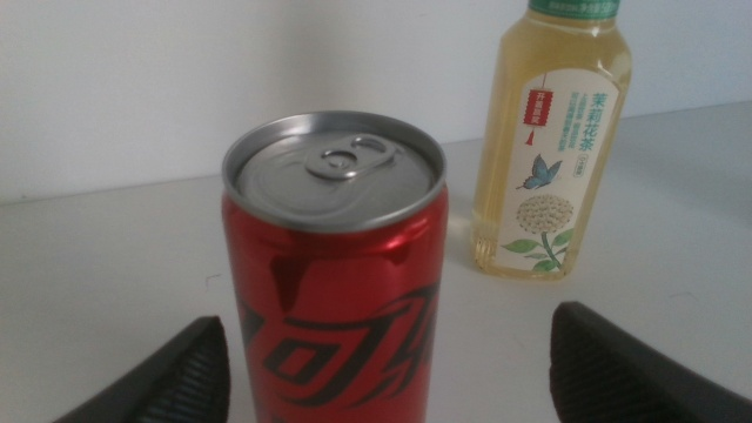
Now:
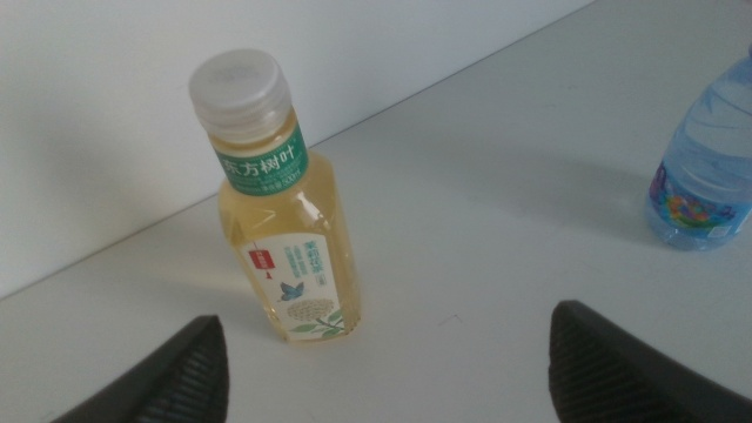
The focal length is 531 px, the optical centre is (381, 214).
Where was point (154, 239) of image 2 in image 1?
hidden
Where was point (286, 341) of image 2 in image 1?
[482, 271]
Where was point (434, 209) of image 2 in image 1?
[646, 206]
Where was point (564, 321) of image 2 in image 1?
on the gripper
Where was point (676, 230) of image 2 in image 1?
out of view
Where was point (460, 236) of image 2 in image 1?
[680, 231]
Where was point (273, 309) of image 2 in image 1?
[504, 202]
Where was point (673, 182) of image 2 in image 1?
out of view
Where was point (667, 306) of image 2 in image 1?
out of view
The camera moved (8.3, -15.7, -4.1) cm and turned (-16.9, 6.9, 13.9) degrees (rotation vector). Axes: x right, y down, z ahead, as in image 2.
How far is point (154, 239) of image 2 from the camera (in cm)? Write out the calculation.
Match in image 1: hidden, so can't triangulate
Estimated depth: about 43.4 cm
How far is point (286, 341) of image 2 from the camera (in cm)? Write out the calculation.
Match in image 1: (482, 271)
Lens distortion: small
Without the rotation = (482, 271) rotated by (16.9, -6.9, -13.9) degrees = (410, 96)
Parallax in y = 96 - 341 = -245 px
Pixels from centre = 96 - 214 = -118 px
Depth = (focal length * move down - pixels from centre * move ahead) / parallax = (531 * (-15.7) - (-118) * (-4.1)) / (-245) = (-8336.7 - 483.8) / (-245) = -8820.5 / (-245) = 36.0 cm
